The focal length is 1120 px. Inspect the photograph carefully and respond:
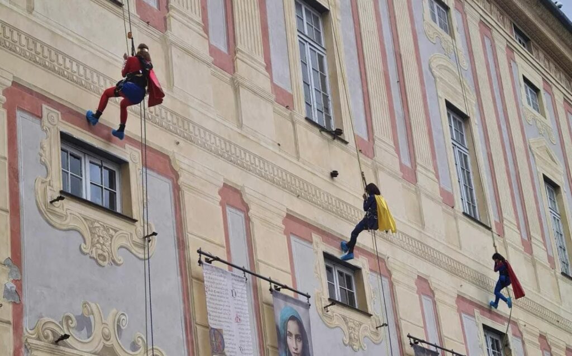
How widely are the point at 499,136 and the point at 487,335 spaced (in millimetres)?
5160

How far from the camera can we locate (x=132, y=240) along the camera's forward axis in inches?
488

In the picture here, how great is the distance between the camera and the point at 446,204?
19703 mm

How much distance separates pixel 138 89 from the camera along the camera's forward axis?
12.4m

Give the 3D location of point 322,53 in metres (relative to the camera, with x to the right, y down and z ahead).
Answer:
(0.58, -2.01, 18.20)

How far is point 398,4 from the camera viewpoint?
21109 mm

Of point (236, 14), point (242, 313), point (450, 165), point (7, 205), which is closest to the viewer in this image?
point (7, 205)

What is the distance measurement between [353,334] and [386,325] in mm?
880

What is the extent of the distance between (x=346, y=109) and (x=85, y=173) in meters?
6.43

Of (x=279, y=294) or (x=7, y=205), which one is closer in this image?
(x=7, y=205)

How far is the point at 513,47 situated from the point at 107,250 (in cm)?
1631

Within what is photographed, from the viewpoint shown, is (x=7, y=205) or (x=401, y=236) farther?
(x=401, y=236)

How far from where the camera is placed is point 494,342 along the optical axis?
19656 millimetres

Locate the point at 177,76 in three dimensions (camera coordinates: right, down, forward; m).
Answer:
(-1.39, -1.29, 14.35)

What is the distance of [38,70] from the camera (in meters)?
12.2

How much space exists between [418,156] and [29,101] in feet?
29.5

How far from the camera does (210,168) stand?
1416 centimetres

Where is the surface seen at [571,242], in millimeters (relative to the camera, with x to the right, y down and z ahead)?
(6304, 1420, 24812)

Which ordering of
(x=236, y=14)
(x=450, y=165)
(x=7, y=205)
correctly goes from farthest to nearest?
1. (x=450, y=165)
2. (x=236, y=14)
3. (x=7, y=205)

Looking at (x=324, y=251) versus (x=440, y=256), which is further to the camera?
(x=440, y=256)

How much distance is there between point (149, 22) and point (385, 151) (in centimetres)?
560

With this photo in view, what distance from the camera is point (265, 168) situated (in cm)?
1521

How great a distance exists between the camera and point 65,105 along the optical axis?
12.3m
